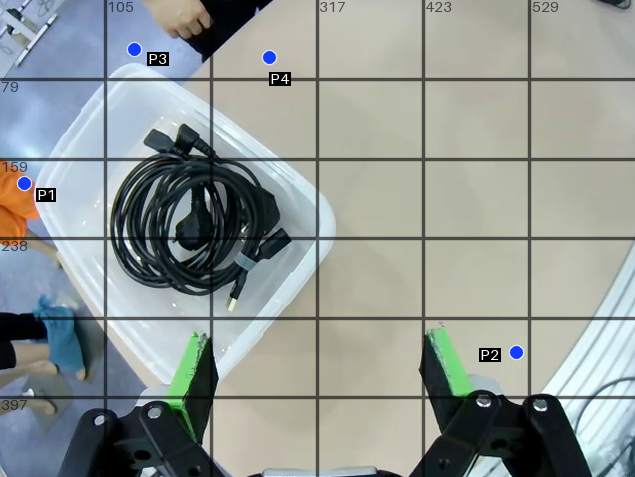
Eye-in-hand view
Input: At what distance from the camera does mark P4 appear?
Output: 0.463 m.
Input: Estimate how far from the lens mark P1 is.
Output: 1.123 m.
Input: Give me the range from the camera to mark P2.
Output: 0.345 m.
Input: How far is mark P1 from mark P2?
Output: 1.600 m.
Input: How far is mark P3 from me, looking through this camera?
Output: 1.687 m.
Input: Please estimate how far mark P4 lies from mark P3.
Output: 1.733 m.
